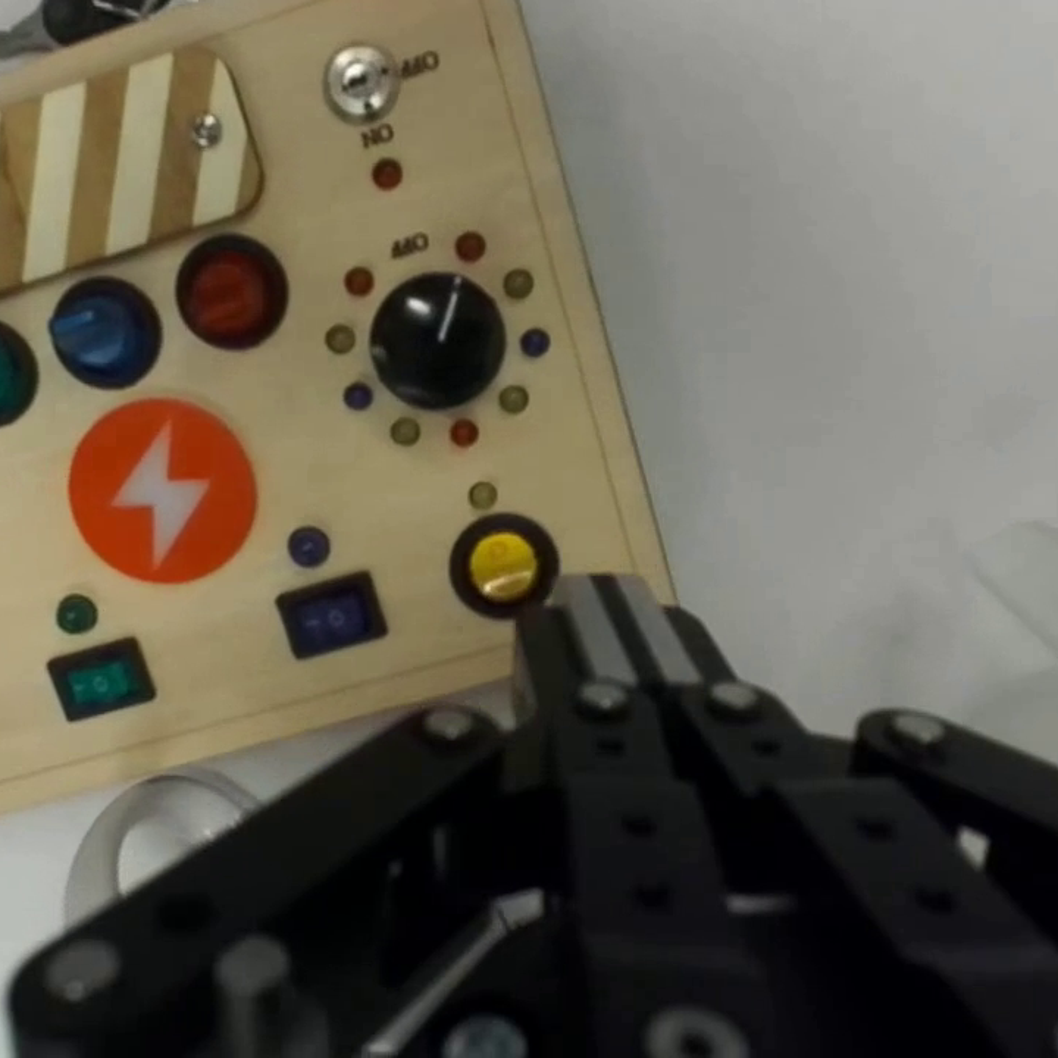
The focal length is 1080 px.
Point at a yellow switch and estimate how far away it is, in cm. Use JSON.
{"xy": [506, 563], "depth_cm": 22.5}
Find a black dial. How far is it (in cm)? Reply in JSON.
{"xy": [440, 340], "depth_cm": 20.9}
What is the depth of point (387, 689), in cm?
23.5
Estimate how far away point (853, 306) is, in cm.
23.9
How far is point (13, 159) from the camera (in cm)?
21.2
